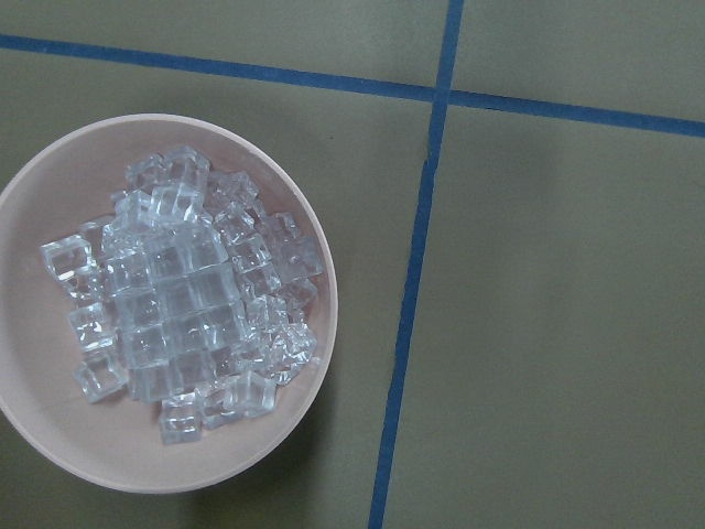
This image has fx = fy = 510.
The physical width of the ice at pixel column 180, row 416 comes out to 2.5 centimetres.
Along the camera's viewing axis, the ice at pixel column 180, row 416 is 31.8 centimetres out.
